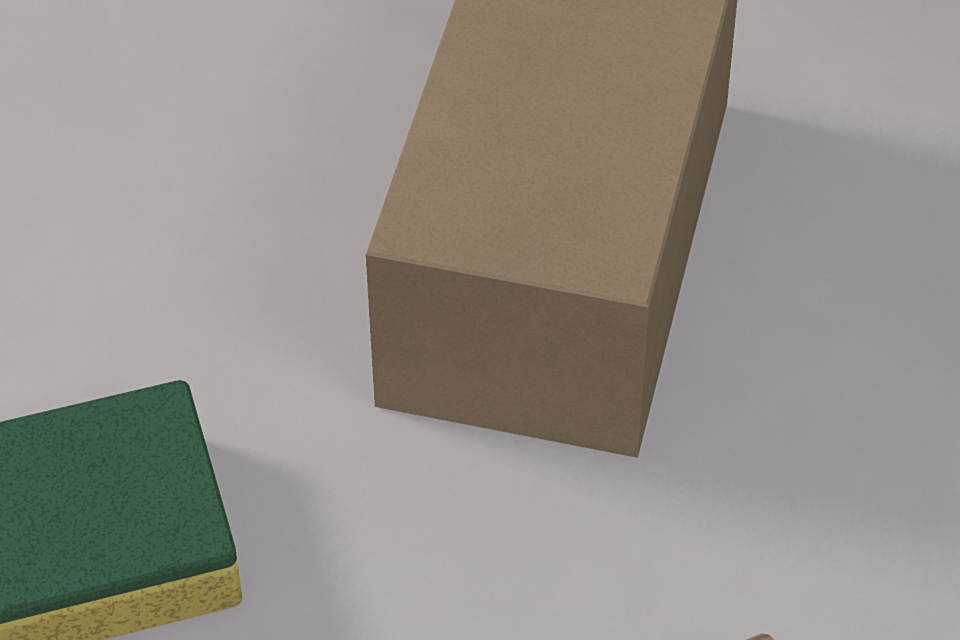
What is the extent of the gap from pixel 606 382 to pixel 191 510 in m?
0.115

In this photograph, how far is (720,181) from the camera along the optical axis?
796 mm

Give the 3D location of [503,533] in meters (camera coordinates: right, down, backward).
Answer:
(0.006, 0.057, -0.718)

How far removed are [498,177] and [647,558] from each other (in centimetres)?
10.9

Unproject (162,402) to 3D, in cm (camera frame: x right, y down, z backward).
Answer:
(-8.5, 2.2, -71.3)

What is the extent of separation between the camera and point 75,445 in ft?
2.312

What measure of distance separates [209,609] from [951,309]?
0.230m

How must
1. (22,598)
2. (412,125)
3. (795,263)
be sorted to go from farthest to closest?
(795,263) → (412,125) → (22,598)

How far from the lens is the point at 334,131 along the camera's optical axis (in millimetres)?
809

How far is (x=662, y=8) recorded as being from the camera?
746 mm

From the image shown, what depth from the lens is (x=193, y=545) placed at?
0.685 m

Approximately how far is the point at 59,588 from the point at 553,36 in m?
0.204

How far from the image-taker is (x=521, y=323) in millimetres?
698

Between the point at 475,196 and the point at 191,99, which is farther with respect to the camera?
the point at 191,99

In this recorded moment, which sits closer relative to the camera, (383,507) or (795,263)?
(383,507)

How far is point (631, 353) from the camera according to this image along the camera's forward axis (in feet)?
2.286

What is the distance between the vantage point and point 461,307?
0.699m
